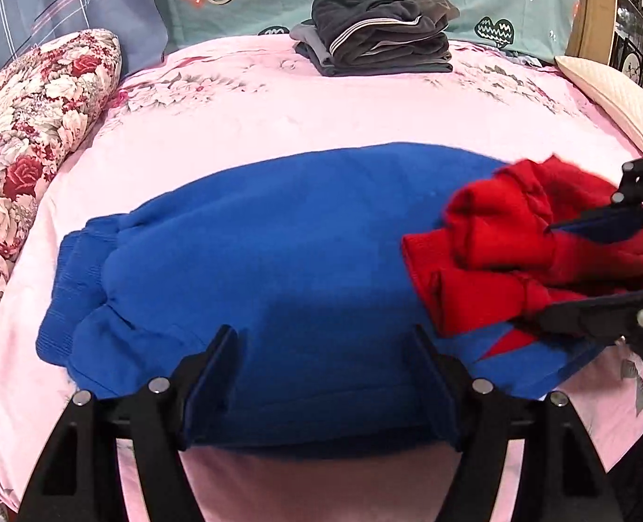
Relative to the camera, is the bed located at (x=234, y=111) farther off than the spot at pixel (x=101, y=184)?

Yes

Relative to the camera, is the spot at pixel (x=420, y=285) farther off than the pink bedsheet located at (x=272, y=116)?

No

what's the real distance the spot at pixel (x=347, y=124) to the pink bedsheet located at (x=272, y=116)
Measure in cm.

8.9 cm

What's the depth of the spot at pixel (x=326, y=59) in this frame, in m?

0.337 m

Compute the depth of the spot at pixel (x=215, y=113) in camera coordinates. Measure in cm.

31.3 cm

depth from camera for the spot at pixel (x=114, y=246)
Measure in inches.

5.6 in

